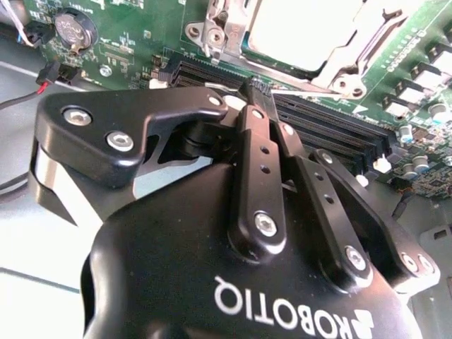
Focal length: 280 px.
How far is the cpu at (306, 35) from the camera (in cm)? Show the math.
True size ≈ 4.5 cm
Opposite edges: (249, 35), (350, 35)
Size in pixels = 350 - 249 = 101 px
Depth = focal length · true size / size in pixels = 280 · 4.5 / 101 = 12.5 cm
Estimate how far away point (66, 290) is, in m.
0.126
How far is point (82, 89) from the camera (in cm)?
19.0
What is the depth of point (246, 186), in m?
0.070
